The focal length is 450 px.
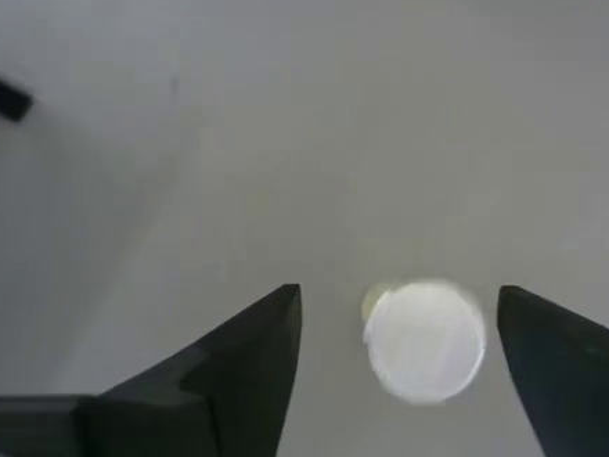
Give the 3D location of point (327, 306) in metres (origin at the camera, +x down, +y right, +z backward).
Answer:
(0.028, 0.009, -0.160)

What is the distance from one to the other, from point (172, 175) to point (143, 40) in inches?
1.96

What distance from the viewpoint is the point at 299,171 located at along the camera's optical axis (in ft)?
0.53

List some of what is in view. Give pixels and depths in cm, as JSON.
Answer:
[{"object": "white cap", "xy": [424, 339], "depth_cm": 9.9}]

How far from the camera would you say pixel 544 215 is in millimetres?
157

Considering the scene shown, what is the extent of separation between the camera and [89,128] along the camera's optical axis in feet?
0.55

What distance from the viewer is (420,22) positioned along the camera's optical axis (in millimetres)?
162

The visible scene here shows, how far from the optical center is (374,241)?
0.526ft

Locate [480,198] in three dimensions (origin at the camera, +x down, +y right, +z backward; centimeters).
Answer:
(-1.1, 6.5, -15.8)

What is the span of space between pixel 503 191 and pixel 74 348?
16.2 centimetres

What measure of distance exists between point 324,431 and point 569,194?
0.409 ft

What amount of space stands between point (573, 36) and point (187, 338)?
0.18m

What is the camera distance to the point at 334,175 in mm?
162

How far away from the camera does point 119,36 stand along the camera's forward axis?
168 mm

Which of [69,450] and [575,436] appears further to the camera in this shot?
[575,436]

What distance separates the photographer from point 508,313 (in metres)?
0.10

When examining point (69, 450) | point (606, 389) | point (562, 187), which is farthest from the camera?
point (562, 187)

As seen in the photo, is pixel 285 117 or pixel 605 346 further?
pixel 285 117
